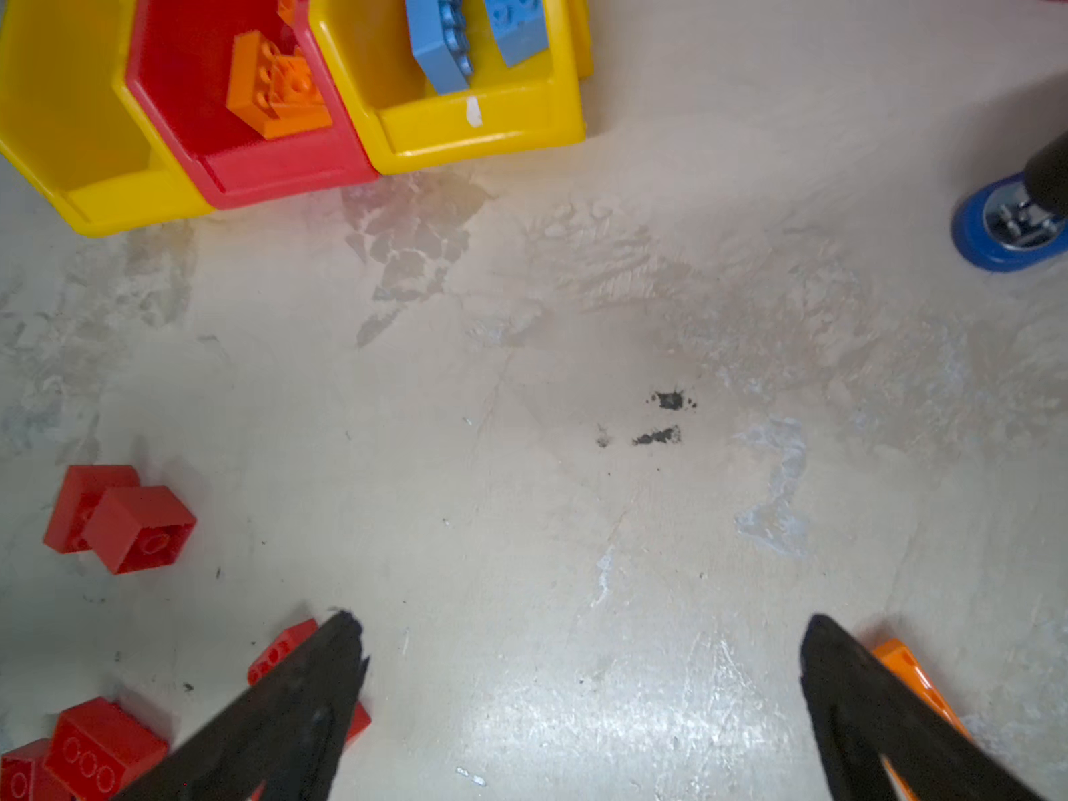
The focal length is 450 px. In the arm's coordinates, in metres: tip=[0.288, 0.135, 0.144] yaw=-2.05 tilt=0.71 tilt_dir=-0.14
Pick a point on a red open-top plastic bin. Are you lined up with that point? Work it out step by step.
Red open-top plastic bin: at (243, 168)
Where the gripper would land if lowered vertically: (650, 559)
Offset right in the picture ≈ -0.225 m
Offset up in the picture ≈ 0.204 m
Picture right, in the arm's axes = (cos(yaw), sin(yaw)) = (cos(-2.05), sin(-2.05)) = (-0.461, -0.887)
Picture up, in the arm's axes = (-sin(yaw), cos(yaw)) = (0.887, -0.461)
Move = offset right * picture right + offset up * picture up = -0.225 * (-0.461, -0.887) + 0.204 * (0.887, -0.461) = (0.285, 0.106) m
Target = tip + move = (0.288, 0.135) + (0.285, 0.106) = (0.573, 0.241) m
Length of the move = sqrt(0.285^2 + 0.106^2) = 0.304 m
Lined up (within 0.02 m)? 0.304 >= 0.02, so no
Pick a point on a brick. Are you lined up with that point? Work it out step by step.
Brick: at (141, 524)
Where the gripper would land if lowered vertically: (650, 559)
Offset right in the picture ≈ -0.291 m
Offset up in the picture ≈ 0.013 m
Picture right, in the arm's axes = (cos(yaw), sin(yaw)) = (cos(-2.05), sin(-2.05)) = (-0.461, -0.887)
Picture up, in the arm's axes = (-sin(yaw), cos(yaw)) = (0.887, -0.461)
Move = offset right * picture right + offset up * picture up = -0.291 * (-0.461, -0.887) + 0.013 * (0.887, -0.461) = (0.146, 0.252) m
Target = tip + move = (0.288, 0.135) + (0.146, 0.252) = (0.434, 0.387) m
Length of the move = sqrt(0.146^2 + 0.252^2) = 0.291 m
Lined up (within 0.02 m)? 0.291 >= 0.02, so no
